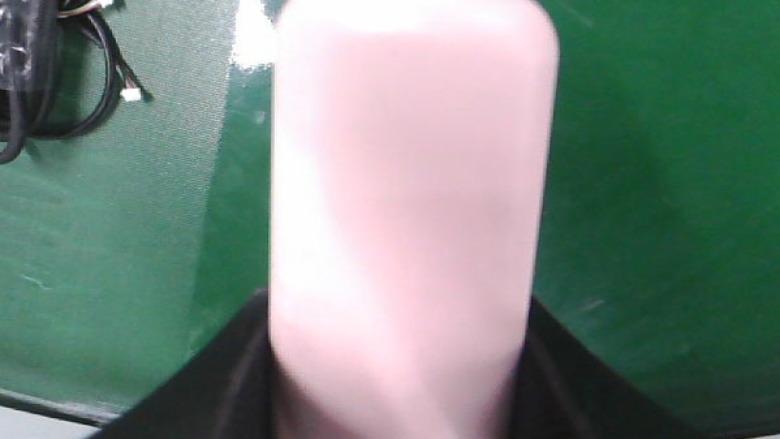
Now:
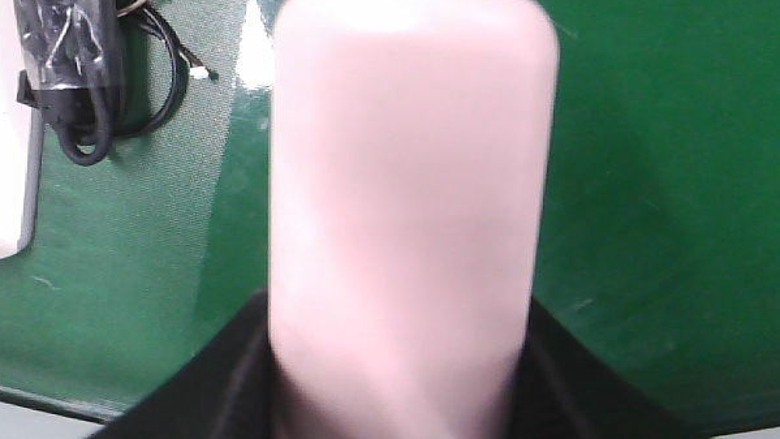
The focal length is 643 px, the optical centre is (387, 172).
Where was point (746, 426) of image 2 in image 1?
[759, 431]
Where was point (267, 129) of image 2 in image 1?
[265, 124]
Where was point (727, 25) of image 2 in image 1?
[752, 13]
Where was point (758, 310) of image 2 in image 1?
[776, 312]
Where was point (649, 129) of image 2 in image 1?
[666, 124]
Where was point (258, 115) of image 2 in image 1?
[254, 108]
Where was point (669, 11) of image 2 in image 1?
out of view
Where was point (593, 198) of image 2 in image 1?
[606, 196]
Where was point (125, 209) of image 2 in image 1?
[117, 206]
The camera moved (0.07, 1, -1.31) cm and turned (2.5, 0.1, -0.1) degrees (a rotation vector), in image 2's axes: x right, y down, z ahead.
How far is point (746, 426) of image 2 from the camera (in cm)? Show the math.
In image 1: (759, 431)
Lens distortion: small
Without the rotation = (759, 431) rotated by (-2.5, -0.1, 0.1) degrees = (764, 465)
Disparity in y = 465 - 426 = 39 px
Pixels from centre = 465 - 172 = 293 px
Depth = (focal length × move down - pixels from centre × move ahead) / disparity = (643 × 1 - 293 × (-1.31)) / 39 = (643 - (-383.83)) / 39 = 1026.83 / 39 = 26.3 cm
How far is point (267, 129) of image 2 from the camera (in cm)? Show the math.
In image 1: (265, 124)
Lens distortion: small
Without the rotation = (265, 124) rotated by (-2.5, -0.1, 0.1) degrees = (264, 152)
Disparity in y = 152 - 129 = 23 px
Pixels from centre = 152 - 172 = -20 px
Depth = (focal length × move down - pixels from centre × move ahead) / disparity = (643 × 1 - (-20) × (-1.31)) / 23 = (643 - 26.2) / 23 = 616.8 / 23 = 26.8 cm
